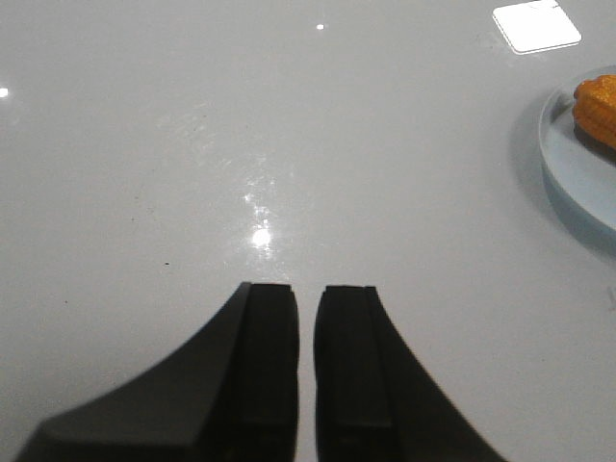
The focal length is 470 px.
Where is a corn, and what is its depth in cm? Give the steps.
Position in the image: (595, 95)
Endpoints: (594, 80), (594, 138)
Apparent size = 138 - 80 = 58 px
Real size: about 4.4 cm
Depth = focal length * real size / apparent size = 470 * 4.4 / 58 = 35.7 cm
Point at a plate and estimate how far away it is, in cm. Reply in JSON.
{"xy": [580, 166], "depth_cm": 36.8}
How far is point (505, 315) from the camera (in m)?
0.310
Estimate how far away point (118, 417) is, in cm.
6.5
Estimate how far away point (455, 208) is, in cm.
35.8
